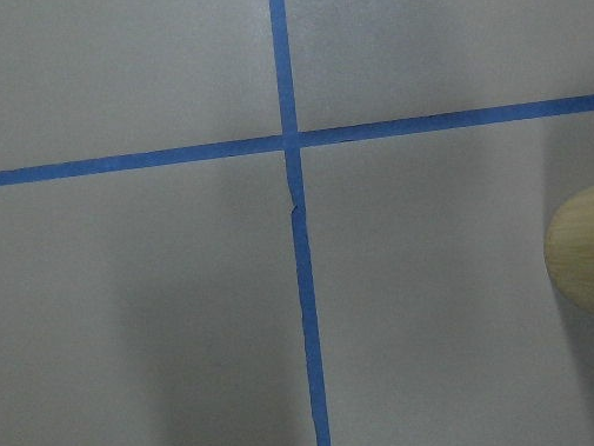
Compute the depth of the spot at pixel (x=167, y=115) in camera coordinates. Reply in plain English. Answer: Looking through the camera, the spot at pixel (x=167, y=115) is about 36.2 cm away.
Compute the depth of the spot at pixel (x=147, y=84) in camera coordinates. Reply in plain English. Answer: Looking through the camera, the spot at pixel (x=147, y=84) is about 36.4 cm away.
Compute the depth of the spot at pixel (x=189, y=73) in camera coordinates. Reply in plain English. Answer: Looking through the camera, the spot at pixel (x=189, y=73) is about 36.1 cm away.
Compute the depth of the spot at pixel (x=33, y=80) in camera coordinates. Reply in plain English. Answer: Looking through the camera, the spot at pixel (x=33, y=80) is about 37.1 cm away.
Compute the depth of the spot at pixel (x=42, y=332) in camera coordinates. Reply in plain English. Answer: Looking through the camera, the spot at pixel (x=42, y=332) is about 36.6 cm away.
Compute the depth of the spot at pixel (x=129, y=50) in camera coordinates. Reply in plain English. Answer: Looking through the camera, the spot at pixel (x=129, y=50) is about 36.5 cm away.
